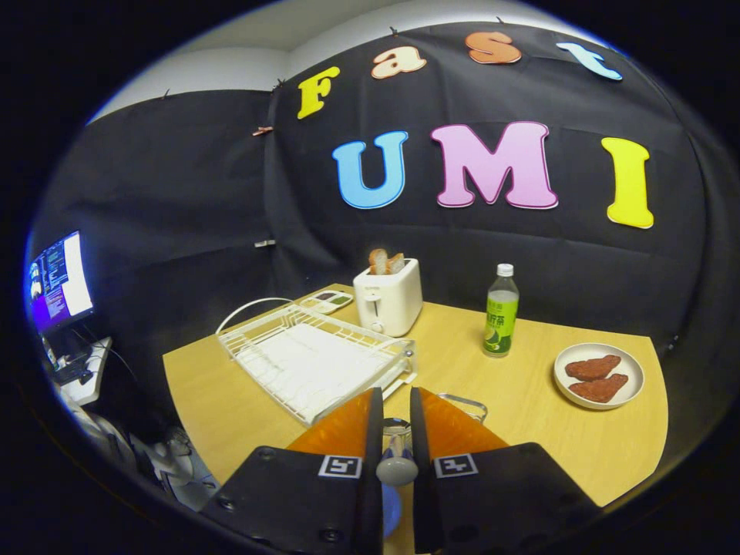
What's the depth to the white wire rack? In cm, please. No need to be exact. 50 centimeters
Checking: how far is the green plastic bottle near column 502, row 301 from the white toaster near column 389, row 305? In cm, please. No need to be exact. 24 centimeters
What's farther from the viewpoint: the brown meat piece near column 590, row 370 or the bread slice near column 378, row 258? the bread slice
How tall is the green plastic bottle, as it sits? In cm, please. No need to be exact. 21 centimeters
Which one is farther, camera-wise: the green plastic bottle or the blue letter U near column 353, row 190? the blue letter U
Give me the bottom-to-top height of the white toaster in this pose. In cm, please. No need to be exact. 16 centimeters
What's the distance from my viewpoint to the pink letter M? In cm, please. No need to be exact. 53 centimeters
